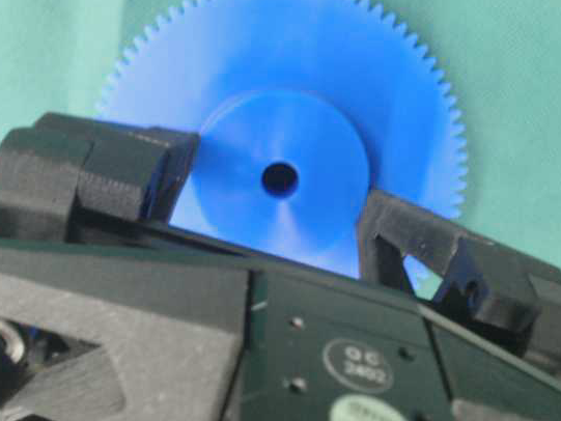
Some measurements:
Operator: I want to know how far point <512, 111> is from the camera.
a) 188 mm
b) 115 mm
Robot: a
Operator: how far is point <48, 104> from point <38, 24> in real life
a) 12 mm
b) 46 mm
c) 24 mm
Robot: c
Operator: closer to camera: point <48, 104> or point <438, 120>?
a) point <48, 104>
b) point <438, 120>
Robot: b
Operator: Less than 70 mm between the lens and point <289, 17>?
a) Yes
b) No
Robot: b
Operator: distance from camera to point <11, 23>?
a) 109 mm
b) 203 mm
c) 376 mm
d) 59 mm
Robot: b
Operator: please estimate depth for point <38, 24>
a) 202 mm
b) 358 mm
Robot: a
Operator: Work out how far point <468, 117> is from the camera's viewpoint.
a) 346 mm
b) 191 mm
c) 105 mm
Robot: b
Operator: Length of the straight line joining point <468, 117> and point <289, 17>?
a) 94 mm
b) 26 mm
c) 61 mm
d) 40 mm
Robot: c
